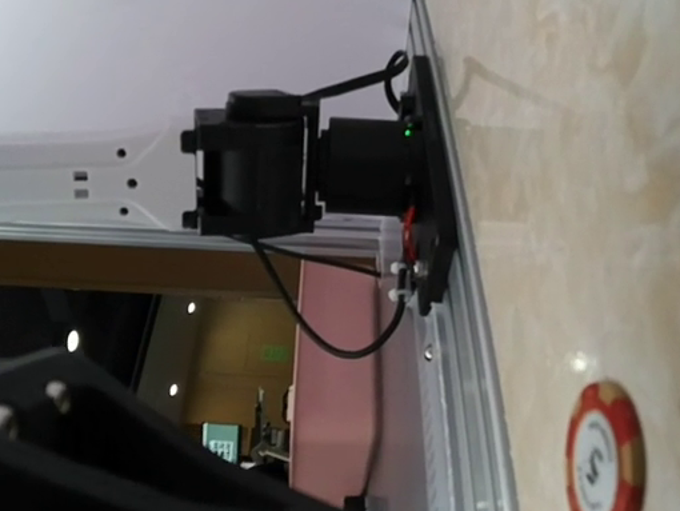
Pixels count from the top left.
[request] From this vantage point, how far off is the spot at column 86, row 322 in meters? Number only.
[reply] 4.71
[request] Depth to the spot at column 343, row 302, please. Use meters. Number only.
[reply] 0.73
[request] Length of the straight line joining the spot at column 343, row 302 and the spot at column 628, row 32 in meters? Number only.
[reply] 0.60
